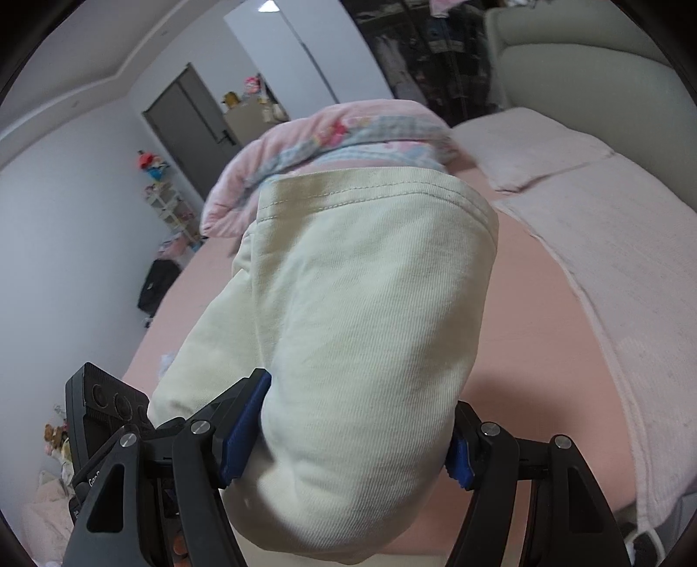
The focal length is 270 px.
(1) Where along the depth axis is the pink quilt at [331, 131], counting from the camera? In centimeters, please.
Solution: 69.2
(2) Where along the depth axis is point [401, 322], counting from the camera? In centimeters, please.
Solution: 7.8
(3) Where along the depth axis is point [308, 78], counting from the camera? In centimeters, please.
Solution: 153.8
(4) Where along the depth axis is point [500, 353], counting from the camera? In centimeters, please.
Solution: 28.4
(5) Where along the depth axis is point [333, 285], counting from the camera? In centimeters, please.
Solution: 9.2
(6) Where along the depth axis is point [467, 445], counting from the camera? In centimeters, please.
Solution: 6.7
